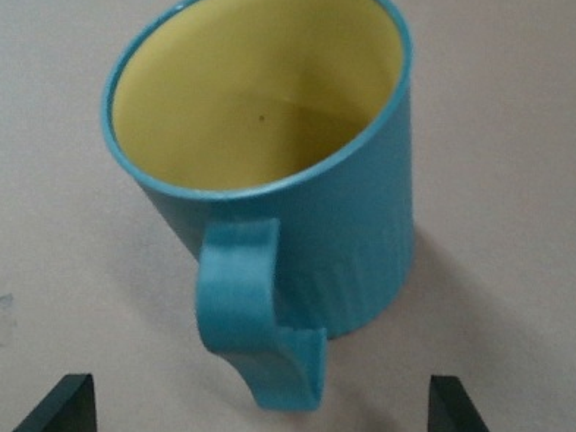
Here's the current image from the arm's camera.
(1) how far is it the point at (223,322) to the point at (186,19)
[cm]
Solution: about 8.8 cm
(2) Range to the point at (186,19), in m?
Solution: about 0.159 m
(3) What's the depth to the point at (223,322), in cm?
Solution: about 12.3 cm
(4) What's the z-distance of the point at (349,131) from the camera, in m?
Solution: about 0.198 m
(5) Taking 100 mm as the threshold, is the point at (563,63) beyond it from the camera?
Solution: yes
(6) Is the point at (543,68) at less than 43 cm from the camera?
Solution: yes
